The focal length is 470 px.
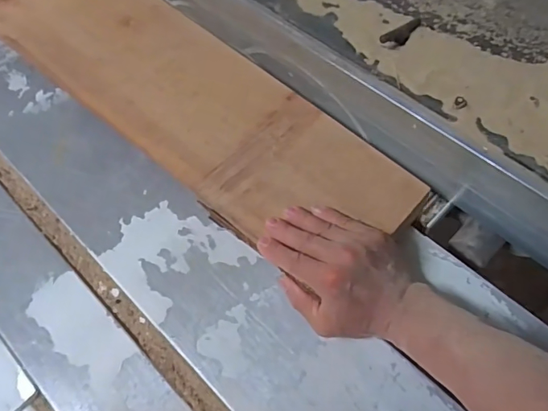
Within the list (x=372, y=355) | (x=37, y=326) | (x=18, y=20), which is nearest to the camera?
(x=372, y=355)

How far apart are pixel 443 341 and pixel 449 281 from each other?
10.7 centimetres

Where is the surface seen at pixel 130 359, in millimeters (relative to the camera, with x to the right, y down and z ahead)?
(-128, 141, 443)

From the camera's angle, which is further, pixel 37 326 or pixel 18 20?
pixel 18 20

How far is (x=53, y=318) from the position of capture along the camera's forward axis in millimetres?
472

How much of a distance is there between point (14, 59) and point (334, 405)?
2.028ft

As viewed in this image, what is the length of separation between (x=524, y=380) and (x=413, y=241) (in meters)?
0.20

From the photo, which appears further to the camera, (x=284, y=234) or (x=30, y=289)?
(x=30, y=289)

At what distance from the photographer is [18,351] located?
1.495 feet

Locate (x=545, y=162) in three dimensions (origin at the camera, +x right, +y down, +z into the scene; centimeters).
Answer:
(27.1, -4.2, 43.8)

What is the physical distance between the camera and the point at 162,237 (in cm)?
50.7

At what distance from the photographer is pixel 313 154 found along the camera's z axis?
489 millimetres

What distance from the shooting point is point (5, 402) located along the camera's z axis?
0.43m

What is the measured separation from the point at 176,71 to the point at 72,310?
29.6cm

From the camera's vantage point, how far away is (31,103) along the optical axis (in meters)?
0.63

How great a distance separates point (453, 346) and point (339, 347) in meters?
0.11

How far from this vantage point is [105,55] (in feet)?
2.00

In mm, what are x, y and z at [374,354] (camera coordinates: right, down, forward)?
(93, 135, 417)

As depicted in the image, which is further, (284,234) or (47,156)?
(47,156)

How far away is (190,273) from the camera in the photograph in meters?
0.48

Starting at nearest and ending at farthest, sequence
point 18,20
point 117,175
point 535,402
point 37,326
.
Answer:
point 535,402
point 37,326
point 117,175
point 18,20

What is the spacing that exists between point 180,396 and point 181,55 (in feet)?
1.31

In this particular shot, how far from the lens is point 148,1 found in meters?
0.66
